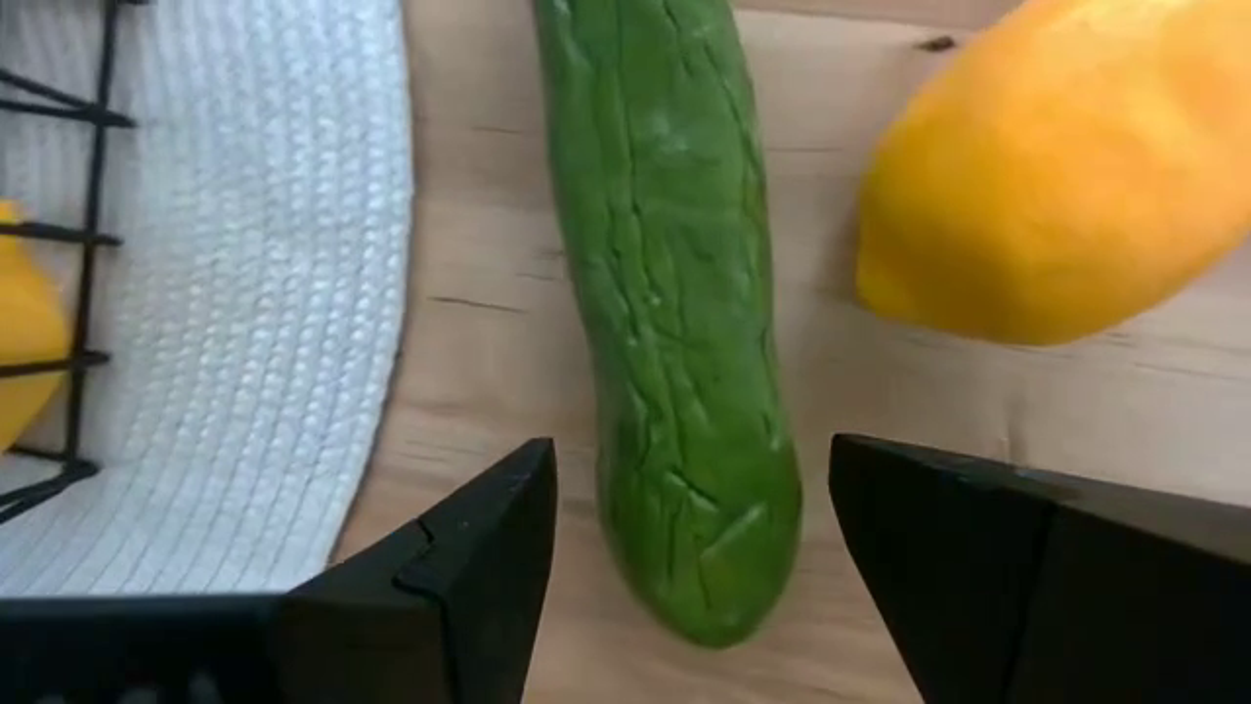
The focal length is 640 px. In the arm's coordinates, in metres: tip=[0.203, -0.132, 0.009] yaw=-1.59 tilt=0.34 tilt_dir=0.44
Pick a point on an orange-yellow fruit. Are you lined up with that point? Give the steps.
Orange-yellow fruit: at (1066, 167)
Spot straight below the gripper: (699, 461)
Gap right in the image ≈ 0.048 m
Gap up in the image ≈ 0.044 m
Image right, in the arm's axes = (cos(yaw), sin(yaw)) = (cos(-1.59), sin(-1.59)) = (-0.019, -1.000)
Image up, in the arm's axes = (-sin(yaw), cos(yaw)) = (1.000, -0.019)
Move = gap right * image right + gap up * image up = 0.048 * (-0.019, -1.000) + 0.044 * (1.000, -0.019) = (0.043, -0.049) m
New position = tip + move = (0.203, -0.132) + (0.043, -0.049) = (0.246, -0.181) m
Distance to move = sqrt(0.043^2 + (-0.049)^2) = 0.065 m
Lined up (within 0.02 m)? 0.065 >= 0.02, so no
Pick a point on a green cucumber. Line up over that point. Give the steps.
Green cucumber: at (673, 294)
Spot straight below the gripper: (699, 461)
Gap right in the image ≈ -0.004 m
Gap up in the image ≈ 0.028 m
Image right, in the arm's axes = (cos(yaw), sin(yaw)) = (cos(-1.59), sin(-1.59)) = (-0.019, -1.000)
Image up, in the arm's axes = (-sin(yaw), cos(yaw)) = (1.000, -0.019)
Move = gap right * image right + gap up * image up = -0.004 * (-0.019, -1.000) + 0.028 * (1.000, -0.019) = (0.028, 0.003) m
New position = tip + move = (0.203, -0.132) + (0.028, 0.003) = (0.231, -0.129) m
Distance to move = sqrt(0.028^2 + 0.003^2) = 0.028 m
Lined up before the move (within 0.02 m)? 0.028 >= 0.02, so no
